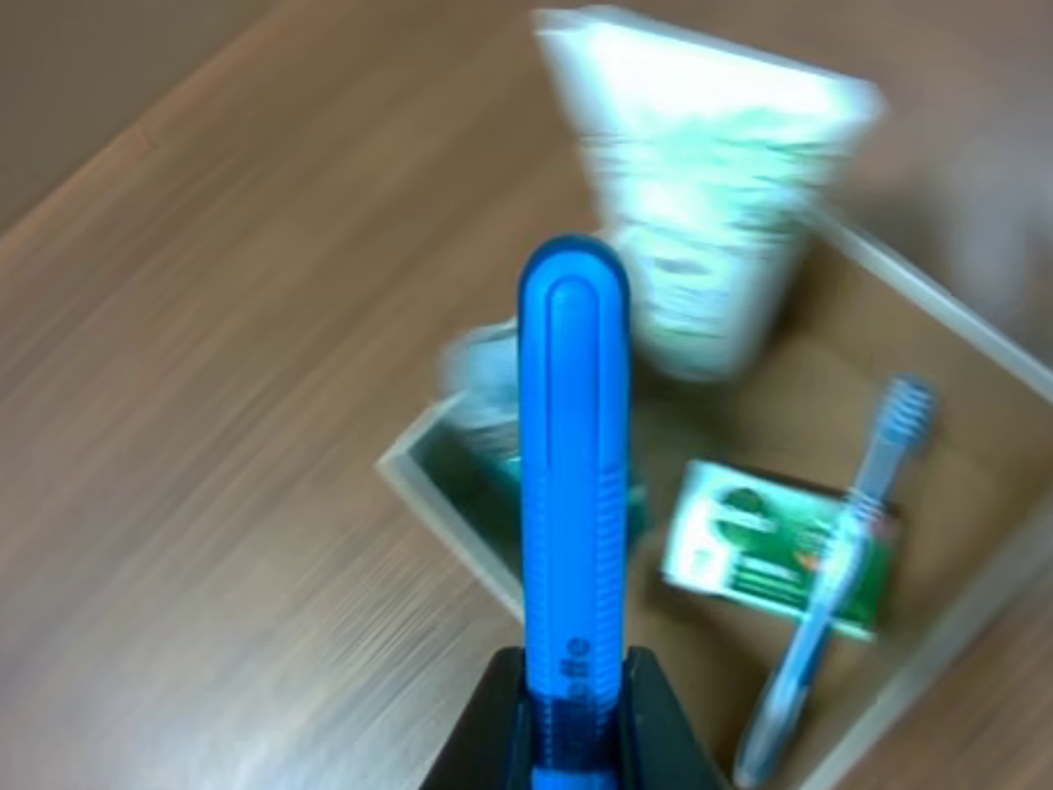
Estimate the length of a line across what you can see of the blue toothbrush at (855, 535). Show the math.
True span ≈ 18.5 cm
Opposite edges: (751, 788), (918, 383)
Apparent span = √((918 - 751)² + (788 - 383)²) = 438 px
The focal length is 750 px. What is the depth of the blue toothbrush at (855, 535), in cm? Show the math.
Distance = focal length × true span / apparent span = 750 × 18.5 / 438 = 31.7 cm
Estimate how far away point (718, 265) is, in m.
0.246
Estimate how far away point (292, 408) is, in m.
0.410
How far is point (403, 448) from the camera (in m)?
0.283
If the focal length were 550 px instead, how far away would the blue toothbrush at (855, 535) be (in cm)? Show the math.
Distance = focal length × true span / apparent span = 550 × 18.5 / 438 = 23.2 cm
